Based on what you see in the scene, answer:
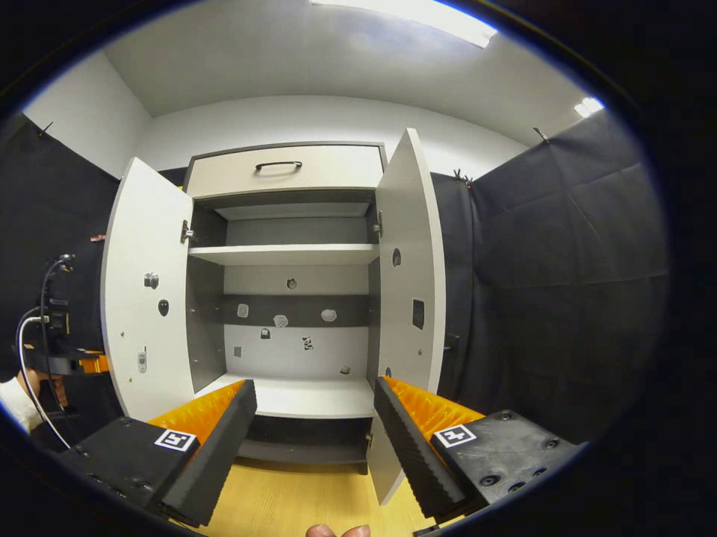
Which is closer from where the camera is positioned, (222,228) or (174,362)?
(174,362)

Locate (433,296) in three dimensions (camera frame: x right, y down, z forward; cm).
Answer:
(2.8, 1.1, 8.4)

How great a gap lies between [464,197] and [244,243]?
382 millimetres

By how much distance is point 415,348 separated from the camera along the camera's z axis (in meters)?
0.097

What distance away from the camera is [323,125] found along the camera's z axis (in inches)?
18.67

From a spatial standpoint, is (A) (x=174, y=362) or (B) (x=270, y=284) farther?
(B) (x=270, y=284)

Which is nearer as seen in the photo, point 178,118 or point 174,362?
point 174,362

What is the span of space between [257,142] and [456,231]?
0.435m

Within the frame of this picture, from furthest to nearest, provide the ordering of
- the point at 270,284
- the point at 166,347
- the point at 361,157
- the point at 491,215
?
the point at 491,215, the point at 270,284, the point at 361,157, the point at 166,347

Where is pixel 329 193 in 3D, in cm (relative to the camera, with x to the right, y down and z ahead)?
(-2.0, -6.6, 17.5)

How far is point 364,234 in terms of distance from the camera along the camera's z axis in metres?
0.263

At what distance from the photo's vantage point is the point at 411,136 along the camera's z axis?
0.094 meters

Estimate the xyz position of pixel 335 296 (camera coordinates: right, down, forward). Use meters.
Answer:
(-0.024, 0.034, 0.251)

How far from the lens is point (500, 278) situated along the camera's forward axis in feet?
1.045

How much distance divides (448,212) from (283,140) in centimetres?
37.3

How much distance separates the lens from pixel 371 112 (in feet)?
1.643

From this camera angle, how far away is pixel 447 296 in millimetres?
362

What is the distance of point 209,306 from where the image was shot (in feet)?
0.644

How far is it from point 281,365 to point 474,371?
0.997 feet

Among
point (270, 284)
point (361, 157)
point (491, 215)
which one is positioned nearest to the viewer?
point (361, 157)

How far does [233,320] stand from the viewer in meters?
0.232

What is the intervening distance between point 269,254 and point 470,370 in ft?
1.206

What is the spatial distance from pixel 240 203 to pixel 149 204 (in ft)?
0.285
